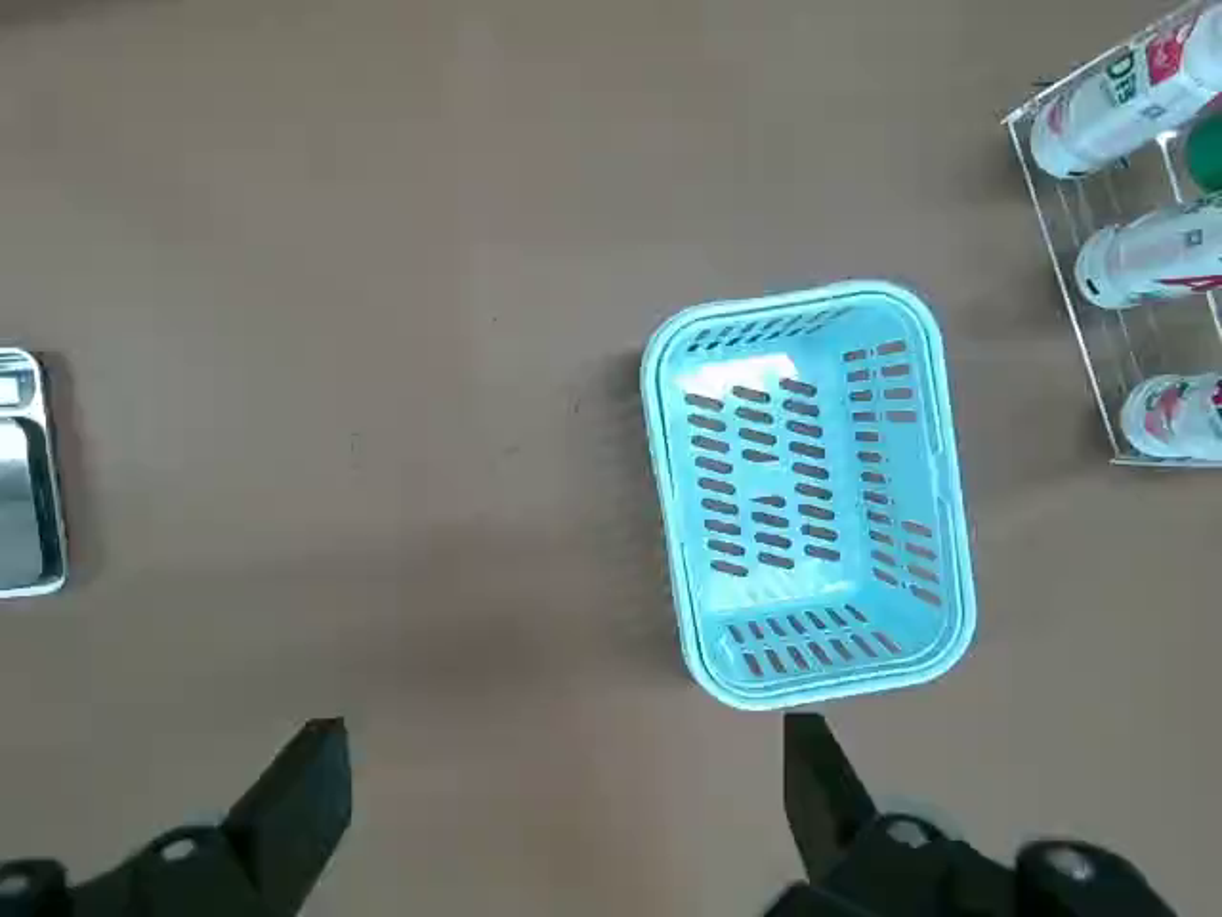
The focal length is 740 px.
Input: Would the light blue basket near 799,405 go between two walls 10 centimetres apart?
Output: no
